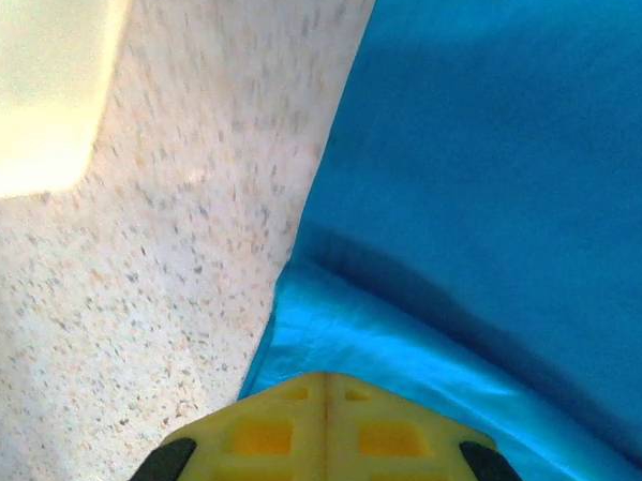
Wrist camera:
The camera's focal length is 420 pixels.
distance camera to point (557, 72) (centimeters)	13
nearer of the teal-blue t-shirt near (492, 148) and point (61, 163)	teal-blue t-shirt near (492, 148)
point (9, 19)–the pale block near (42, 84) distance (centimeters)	2
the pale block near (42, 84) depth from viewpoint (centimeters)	15
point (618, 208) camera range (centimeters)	13
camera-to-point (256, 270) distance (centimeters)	17
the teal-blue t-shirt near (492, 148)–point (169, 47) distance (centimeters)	13
